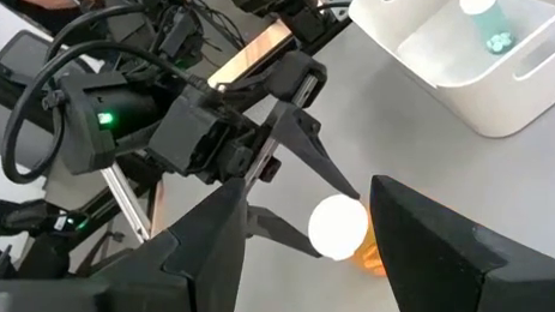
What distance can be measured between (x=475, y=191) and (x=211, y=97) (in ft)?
0.69

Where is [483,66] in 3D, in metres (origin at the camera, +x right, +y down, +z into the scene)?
(0.186, -0.081, 0.345)

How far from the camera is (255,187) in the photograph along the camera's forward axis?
478 millimetres

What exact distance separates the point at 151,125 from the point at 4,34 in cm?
381.8

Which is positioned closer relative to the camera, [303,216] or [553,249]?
[553,249]

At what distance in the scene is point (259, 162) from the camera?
30.5cm

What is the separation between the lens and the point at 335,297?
33.2 centimetres

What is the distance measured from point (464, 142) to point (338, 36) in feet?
0.87

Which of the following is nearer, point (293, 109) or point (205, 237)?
point (205, 237)

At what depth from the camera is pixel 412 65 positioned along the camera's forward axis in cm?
40.4

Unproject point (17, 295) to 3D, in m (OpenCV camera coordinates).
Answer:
(-0.023, 0.012, 0.035)

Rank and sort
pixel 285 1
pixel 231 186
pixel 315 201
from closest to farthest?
pixel 231 186 → pixel 315 201 → pixel 285 1

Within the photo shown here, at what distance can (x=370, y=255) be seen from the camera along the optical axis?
1.016ft

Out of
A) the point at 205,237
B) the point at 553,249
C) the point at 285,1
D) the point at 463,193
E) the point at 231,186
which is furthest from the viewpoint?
the point at 285,1

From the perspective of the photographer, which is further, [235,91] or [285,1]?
[235,91]

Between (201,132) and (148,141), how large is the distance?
74 mm

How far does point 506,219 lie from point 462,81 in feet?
0.46

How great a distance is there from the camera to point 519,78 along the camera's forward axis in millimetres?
255

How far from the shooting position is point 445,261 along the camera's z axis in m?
0.07

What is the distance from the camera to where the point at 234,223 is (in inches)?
3.36

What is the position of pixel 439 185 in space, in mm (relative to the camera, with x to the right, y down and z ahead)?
(132, 24, 319)

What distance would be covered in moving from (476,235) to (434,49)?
36.9 centimetres

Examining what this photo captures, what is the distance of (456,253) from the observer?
0.218 feet
